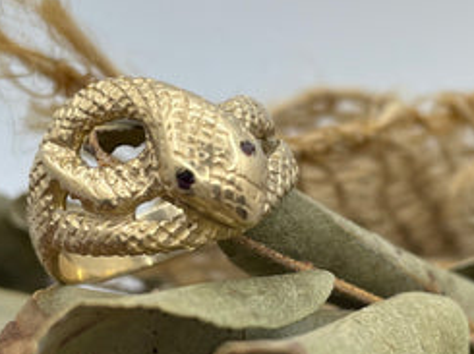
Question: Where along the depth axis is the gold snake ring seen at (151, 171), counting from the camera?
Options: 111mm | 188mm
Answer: 111mm

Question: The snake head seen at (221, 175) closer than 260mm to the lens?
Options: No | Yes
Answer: Yes

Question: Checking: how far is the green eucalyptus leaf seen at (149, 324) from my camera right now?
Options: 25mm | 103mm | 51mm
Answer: 103mm

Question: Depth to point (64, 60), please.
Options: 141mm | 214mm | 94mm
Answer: 141mm

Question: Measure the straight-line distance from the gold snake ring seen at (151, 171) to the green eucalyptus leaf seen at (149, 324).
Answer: 14mm

